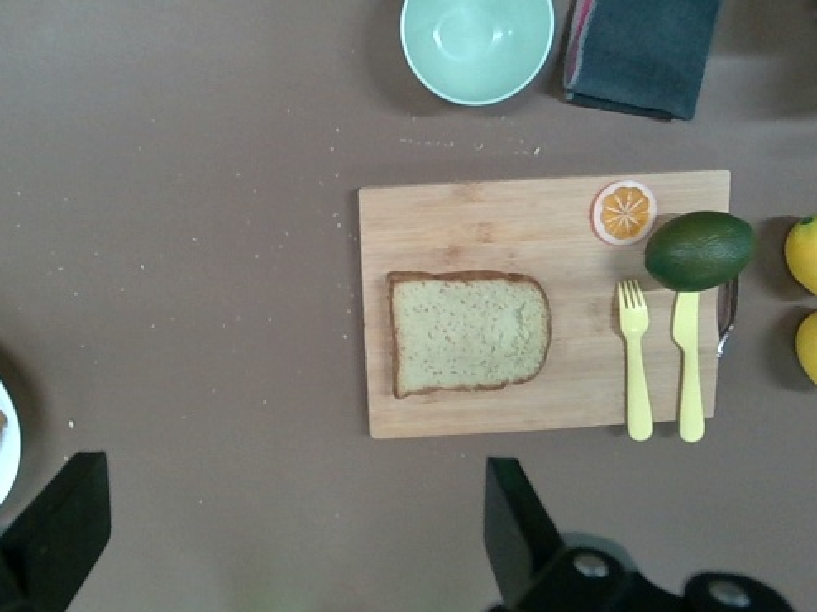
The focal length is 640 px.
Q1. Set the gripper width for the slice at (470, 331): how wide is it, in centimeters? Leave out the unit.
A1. 13.9

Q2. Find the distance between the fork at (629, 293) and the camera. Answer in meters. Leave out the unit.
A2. 0.570

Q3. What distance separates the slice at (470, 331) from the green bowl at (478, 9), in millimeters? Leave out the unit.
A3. 274

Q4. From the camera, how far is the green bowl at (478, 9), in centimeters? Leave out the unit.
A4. 52.5

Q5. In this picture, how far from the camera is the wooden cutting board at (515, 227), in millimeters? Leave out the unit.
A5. 564

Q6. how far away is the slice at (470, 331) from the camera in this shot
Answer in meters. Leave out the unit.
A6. 0.564

